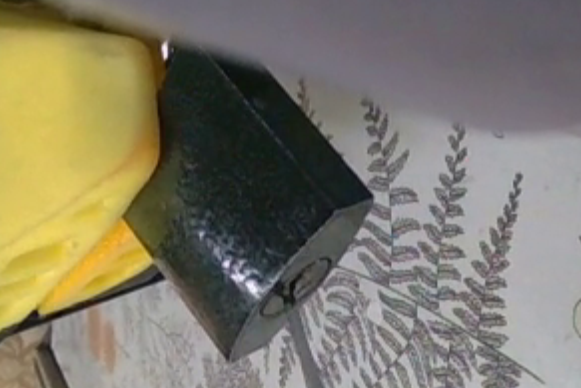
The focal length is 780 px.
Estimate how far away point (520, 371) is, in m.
0.142
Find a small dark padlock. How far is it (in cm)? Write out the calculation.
Location: (242, 215)
Endpoints: (160, 109), (312, 292)
Span in the image = √((312 − 160)² + (292 − 109)²) = 238 px
Real span ≈ 2.9 cm
Distance = focal length × real span / span in the image = 780 × 2.9 / 238 = 9.5 cm
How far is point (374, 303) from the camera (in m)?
0.186
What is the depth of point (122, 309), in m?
0.399
